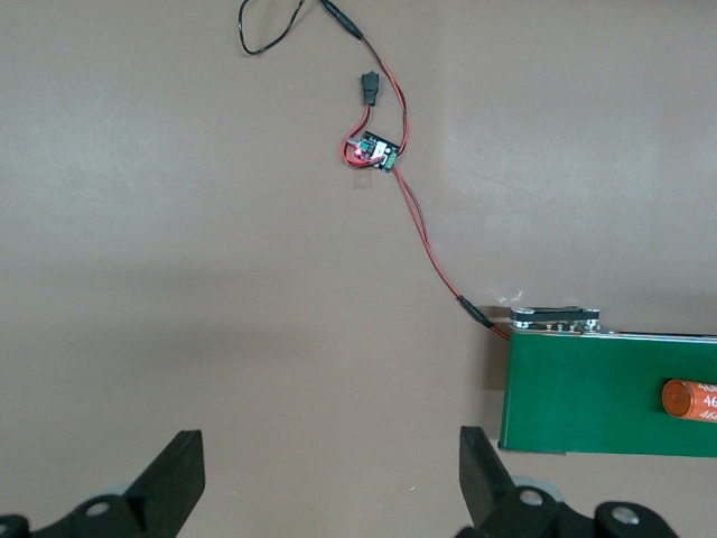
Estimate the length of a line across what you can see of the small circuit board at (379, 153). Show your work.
Actual span: about 5.2 cm
Opposite edges: (358, 142), (395, 161)
Apparent span = sqrt((395 - 358)^2 + (161 - 142)^2) = 42 px
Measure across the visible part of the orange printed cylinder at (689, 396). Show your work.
Actual span: about 4.4 cm
Opposite edges: (687, 419), (692, 381)
Apparent span = sqrt((692 - 687)^2 + (419 - 381)^2) = 38 px
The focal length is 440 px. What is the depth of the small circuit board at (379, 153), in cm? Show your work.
Depth = focal length * actual span / apparent span = 440 * 5.2 / 42 = 54.5 cm
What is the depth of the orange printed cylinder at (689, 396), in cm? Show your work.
Depth = focal length * actual span / apparent span = 440 * 4.4 / 38 = 50.9 cm
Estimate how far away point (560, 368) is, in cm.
52.3
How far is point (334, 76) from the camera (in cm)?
53.8
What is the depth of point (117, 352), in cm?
58.0
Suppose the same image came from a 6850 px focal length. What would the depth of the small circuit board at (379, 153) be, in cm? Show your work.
Depth = focal length * actual span / apparent span = 6850 * 5.2 / 42 = 848.1 cm
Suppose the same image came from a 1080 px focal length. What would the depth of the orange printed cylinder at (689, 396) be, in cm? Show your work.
Depth = focal length * actual span / apparent span = 1080 * 4.4 / 38 = 125.1 cm
